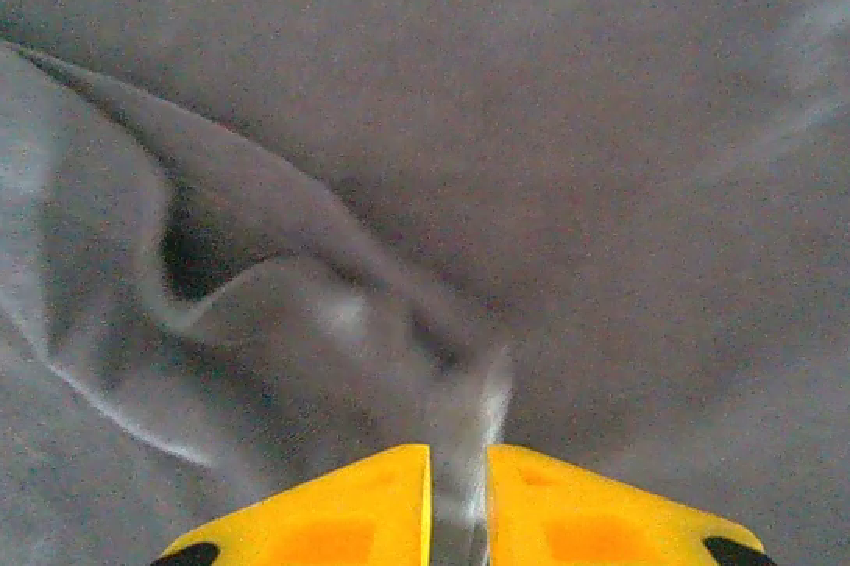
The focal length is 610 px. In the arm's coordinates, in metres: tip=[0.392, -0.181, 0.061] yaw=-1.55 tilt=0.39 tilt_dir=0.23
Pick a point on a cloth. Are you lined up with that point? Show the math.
Cloth: at (640, 113)
Spot straight below the gripper: (470, 408)
Gap right in the picture ≈ 0.034 m
Gap up in the picture ≈ 0.059 m
Picture right, in the arm's axes = (cos(yaw), sin(yaw)) = (cos(-1.55), sin(-1.55)) = (0.021, -1.000)
Picture up, in the arm's axes = (-sin(yaw), cos(yaw)) = (1.000, 0.021)
Move = gap right * picture right + gap up * picture up = 0.034 * (0.021, -1.000) + 0.059 * (1.000, 0.021) = (0.060, -0.033) m
Target = tip + move = (0.392, -0.181) + (0.060, -0.033) = (0.452, -0.214) m
Length of the move = sqrt(0.060^2 + (-0.033)^2) = 0.068 m
Lined up (within 0.02 m)? 0.068 >= 0.02, so no
